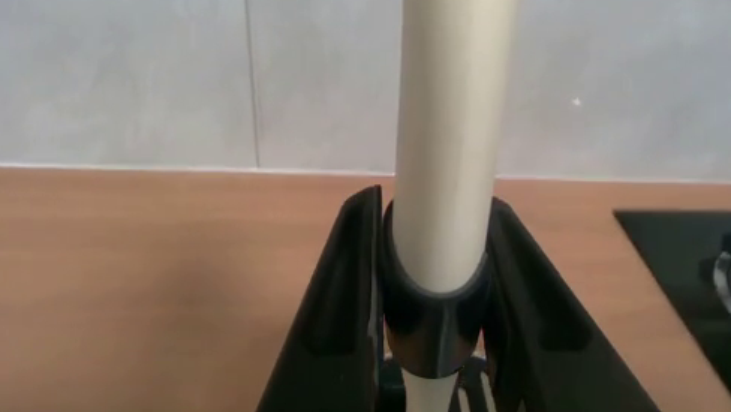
Depth estimate for point 107,219, please. Measure in m. Answer in a sentence. The photo places point 107,219 at a depth of 0.507 m.
Check: point 29,318 nearer than 0.9 m to camera? True or false? true
Ranking point 280,81 and point 21,295 by distance from the camera, which comes out farther? Answer in a sentence. Comparing point 21,295 and point 280,81, the more distant object is point 280,81.
